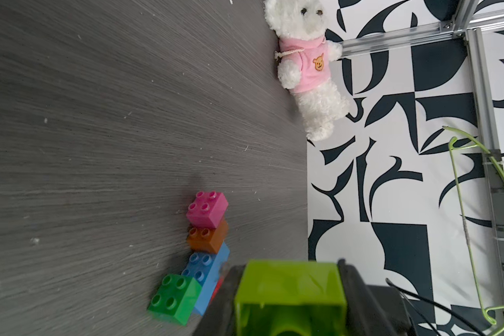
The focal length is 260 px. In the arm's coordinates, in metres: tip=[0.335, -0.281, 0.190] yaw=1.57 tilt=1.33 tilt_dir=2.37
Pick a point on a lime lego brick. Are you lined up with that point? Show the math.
Lime lego brick: pixel (290, 289)
Spot straight below the gripper: (7, 260)
Offset right in the image ≈ -0.018 m (measured in the arm's xy plane; from this camera angle, the point appears right of the landing spot)
Offset up in the image ≈ 0.002 m
Image right, in the arm's axes = (cos(yaw), sin(yaw)) = (cos(1.57), sin(1.57)) = (0.001, 1.000)
Image up, in the arm's axes = (-sin(yaw), cos(yaw)) = (-1.000, 0.001)
Move = offset right × image right + offset up × image up = -0.018 × (0.001, 1.000) + 0.002 × (-1.000, 0.001) = (-0.002, -0.018) m
New position = tip + move = (0.335, -0.281) + (-0.002, -0.018) = (0.333, -0.299) m
Distance to move = √((-0.002)² + (-0.018)²) = 0.018 m
Lined up (within 0.02 m)? 0.018 < 0.02, so yes
